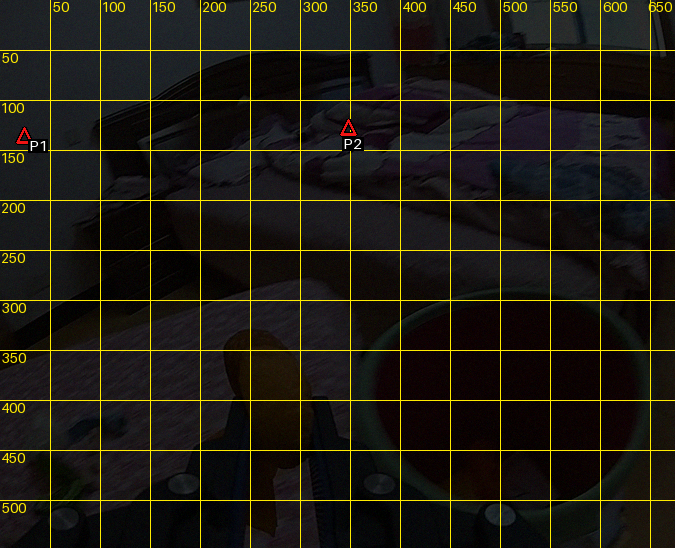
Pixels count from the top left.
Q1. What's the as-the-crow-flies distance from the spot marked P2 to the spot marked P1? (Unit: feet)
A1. 5.5 ft.

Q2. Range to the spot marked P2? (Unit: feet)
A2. 5.8 ft.

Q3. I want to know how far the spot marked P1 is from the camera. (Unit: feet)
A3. 5.0 ft.

